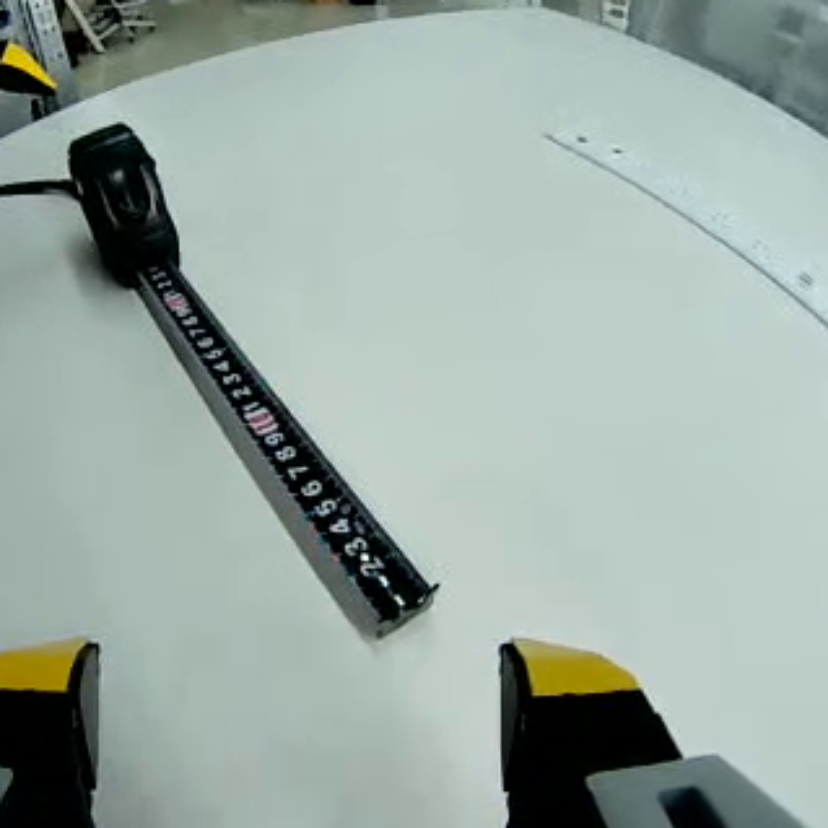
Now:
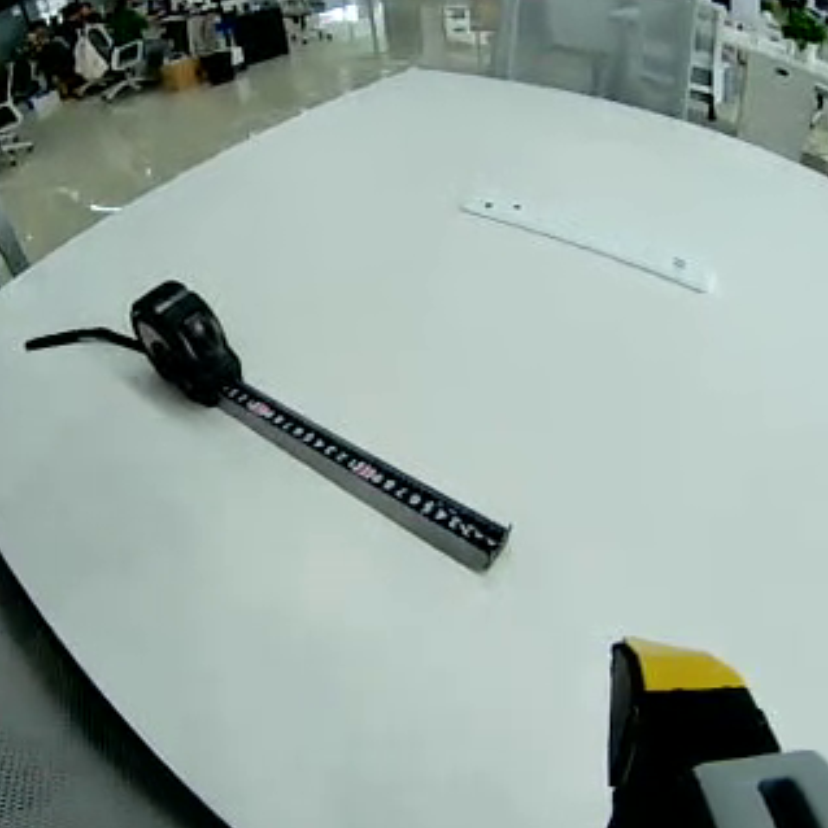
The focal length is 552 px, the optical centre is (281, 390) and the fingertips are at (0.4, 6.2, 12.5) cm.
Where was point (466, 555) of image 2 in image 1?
[358, 604]
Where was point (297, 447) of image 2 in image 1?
[195, 365]
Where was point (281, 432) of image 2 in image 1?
[185, 339]
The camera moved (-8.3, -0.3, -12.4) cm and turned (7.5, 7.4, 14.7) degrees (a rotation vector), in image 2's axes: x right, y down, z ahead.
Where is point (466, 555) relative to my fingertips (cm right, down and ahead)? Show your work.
Match in image 1: (358, 604)
Lens distortion: too large to triangulate
Depth ~ 30.0 cm
Right of the camera ~ 10.8 cm
Down from the camera ~ 9.6 cm
Offset = (right, down, depth) - fingertips = (10.8, 9.6, 30.0) - (0.4, 6.2, 12.5) = (10.4, 3.4, 17.5) cm
Between the fingers? no
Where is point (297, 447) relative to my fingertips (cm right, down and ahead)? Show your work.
Match in image 1: (195, 365)
Lens distortion: small
With the camera's turn undone = (195, 365) rotated by (-7.5, -7.4, -14.7) degrees = (126, 470)
Parallax in x = 126 - 297 = -171 px
Pixels from centre = 126 - 281 = -155 px
Depth = (focal length * move right - pixels from centre * move ahead) / parallax = (552 * (-8.3) - (-155) * (-12.4)) / (-171) = (-4581.6 - 1922) / (-171) = -6503.6 / (-171) = 38.0 cm
Right of the camera = (x - centre x) * depth / focal length = (297 - 281) * 38.0 / 552 = 1.1 cm
Down from the camera = (y - centre y) * depth / focal length = (447 - 390) * 38.0 / 552 = 3.9 cm
Offset = (right, down, depth) - fingertips = (1.1, 3.9, 38.0) - (0.4, 6.2, 12.5) = (0.7, -2.3, 25.5) cm
Between the fingers? no
